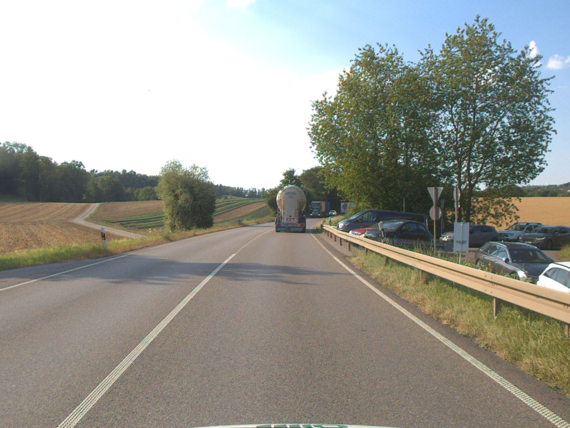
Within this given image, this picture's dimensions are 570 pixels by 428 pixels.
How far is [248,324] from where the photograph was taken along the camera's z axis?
7913mm

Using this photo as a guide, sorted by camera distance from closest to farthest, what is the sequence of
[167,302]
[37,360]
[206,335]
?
[37,360]
[206,335]
[167,302]

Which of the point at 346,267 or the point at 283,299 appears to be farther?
the point at 346,267

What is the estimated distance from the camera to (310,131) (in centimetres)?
4573

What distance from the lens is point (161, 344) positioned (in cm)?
669

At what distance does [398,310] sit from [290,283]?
385 centimetres

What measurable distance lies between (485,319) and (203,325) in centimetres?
387

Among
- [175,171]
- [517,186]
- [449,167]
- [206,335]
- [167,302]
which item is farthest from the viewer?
[175,171]

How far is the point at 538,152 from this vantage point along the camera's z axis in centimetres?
4378

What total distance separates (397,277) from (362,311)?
459 centimetres

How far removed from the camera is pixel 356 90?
139 feet

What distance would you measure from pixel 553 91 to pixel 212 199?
41.4m

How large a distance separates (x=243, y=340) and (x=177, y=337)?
32.9 inches

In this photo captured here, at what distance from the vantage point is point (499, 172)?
44.6 meters

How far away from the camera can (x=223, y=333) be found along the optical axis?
24.2 feet

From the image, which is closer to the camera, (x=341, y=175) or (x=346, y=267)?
(x=346, y=267)

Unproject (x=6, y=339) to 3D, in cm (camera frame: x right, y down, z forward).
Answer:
(-338, 144, 689)

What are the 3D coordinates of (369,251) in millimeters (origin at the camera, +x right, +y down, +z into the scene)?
(2917, 1253, 19952)

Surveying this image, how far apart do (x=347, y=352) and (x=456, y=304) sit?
12.9 feet

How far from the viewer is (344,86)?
42.7 metres

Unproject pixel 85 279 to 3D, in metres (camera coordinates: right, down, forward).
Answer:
(-4.59, 1.44, 13.15)

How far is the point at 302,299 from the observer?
10441 millimetres

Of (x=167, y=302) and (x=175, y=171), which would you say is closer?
(x=167, y=302)
